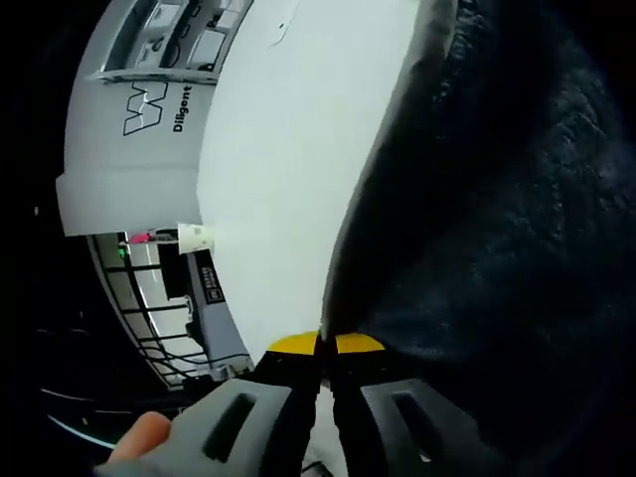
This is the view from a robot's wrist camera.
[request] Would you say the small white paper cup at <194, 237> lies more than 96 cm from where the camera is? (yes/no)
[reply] no
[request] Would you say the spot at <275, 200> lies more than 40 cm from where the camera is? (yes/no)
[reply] no
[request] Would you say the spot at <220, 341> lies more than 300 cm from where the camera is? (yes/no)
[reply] no
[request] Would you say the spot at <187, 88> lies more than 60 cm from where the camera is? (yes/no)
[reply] yes
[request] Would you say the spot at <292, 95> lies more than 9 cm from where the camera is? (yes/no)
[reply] yes
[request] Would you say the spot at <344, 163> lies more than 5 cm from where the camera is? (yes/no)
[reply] yes
